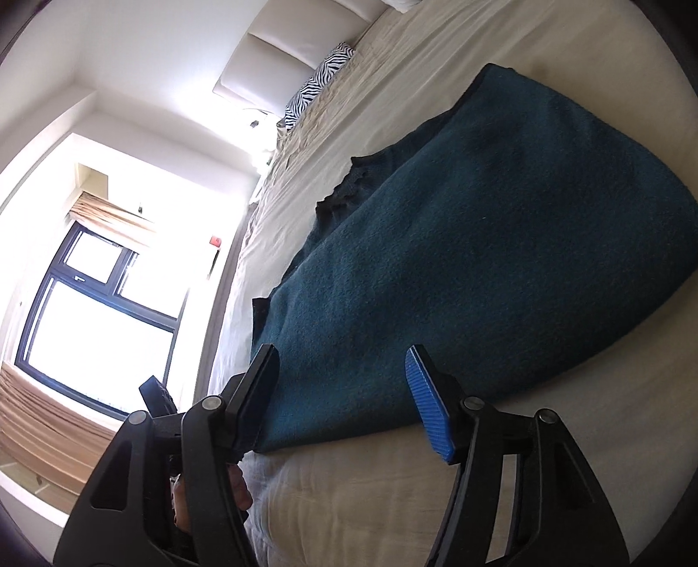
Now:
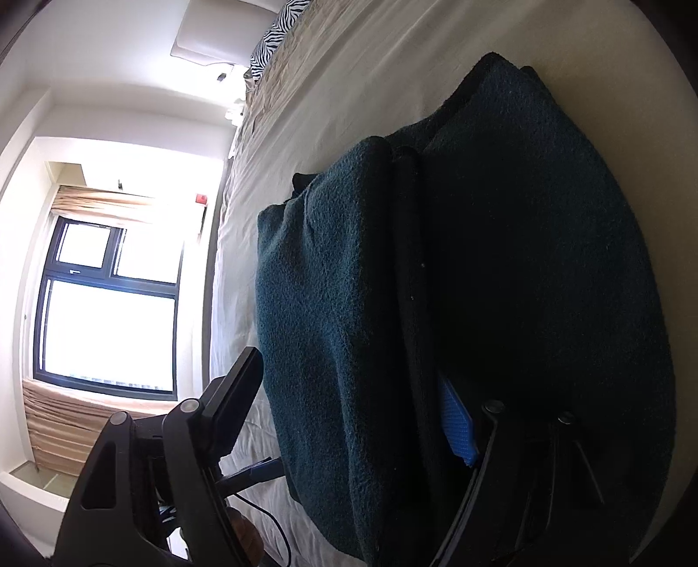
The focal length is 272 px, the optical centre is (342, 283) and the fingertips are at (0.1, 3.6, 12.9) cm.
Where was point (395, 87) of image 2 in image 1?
[432, 98]
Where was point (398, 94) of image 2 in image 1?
[433, 103]
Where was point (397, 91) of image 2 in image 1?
[434, 100]
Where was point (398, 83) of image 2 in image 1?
[434, 96]
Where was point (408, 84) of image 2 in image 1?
[440, 97]
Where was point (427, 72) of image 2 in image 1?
[454, 87]
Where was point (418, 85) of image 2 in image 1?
[447, 96]
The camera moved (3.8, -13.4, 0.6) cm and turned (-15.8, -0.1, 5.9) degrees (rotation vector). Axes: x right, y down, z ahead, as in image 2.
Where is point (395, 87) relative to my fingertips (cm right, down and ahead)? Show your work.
In image 1: (432, 98)
Lens distortion: too large to triangulate
Depth ≈ 19.1 cm
Right of the camera ≈ 4.6 cm
Down from the camera ≈ -17.4 cm
Offset = (right, down, depth) − fingertips = (4.6, -17.4, 19.1) − (0.1, 3.6, 12.9) = (4.5, -21.0, 6.2) cm
Is that point where the fingertips would close? no
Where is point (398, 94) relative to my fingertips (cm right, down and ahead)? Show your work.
In image 1: (433, 103)
Lens distortion: too large to triangulate
Depth ≈ 18.7 cm
Right of the camera ≈ 4.8 cm
Down from the camera ≈ -16.0 cm
Offset = (right, down, depth) − fingertips = (4.8, -16.0, 18.7) − (0.1, 3.6, 12.9) = (4.7, -19.6, 5.8) cm
Is that point where the fingertips would close? no
